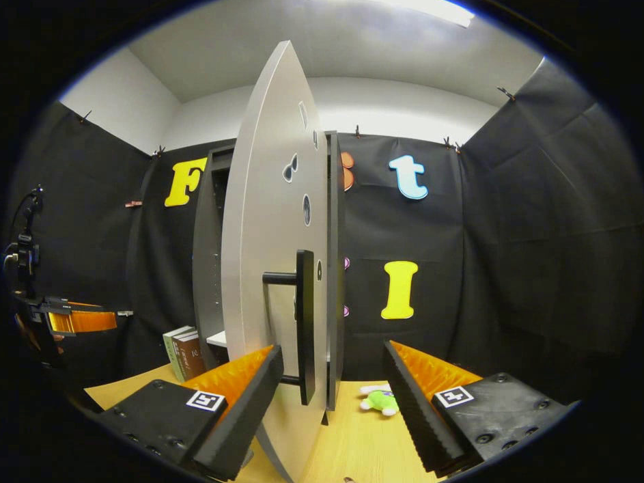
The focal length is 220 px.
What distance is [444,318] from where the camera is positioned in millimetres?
915

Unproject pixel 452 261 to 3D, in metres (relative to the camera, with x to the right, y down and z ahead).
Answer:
(0.647, 0.108, 0.947)

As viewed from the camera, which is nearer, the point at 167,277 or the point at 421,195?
the point at 167,277

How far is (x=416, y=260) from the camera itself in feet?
3.135

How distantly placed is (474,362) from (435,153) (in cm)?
126.6

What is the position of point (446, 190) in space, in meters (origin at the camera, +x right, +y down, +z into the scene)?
(0.651, -0.311, 0.993)

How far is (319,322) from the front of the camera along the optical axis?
1.206ft

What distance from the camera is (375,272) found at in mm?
954

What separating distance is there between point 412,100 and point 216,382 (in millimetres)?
1834

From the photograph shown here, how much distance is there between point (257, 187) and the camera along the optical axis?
0.482 feet

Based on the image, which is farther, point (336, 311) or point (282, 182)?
point (336, 311)

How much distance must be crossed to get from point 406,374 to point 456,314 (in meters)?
1.101

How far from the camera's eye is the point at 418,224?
973 mm

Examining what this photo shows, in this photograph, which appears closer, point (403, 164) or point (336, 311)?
point (336, 311)

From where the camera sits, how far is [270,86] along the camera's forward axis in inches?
6.23

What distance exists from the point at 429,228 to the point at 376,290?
428 millimetres

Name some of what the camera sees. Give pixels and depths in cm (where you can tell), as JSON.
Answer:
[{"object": "green toy", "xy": [381, 399], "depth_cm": 47.8}, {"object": "door", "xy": [270, 264], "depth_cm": 16.8}, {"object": "handle", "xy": [304, 324]}]

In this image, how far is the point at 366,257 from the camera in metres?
0.961
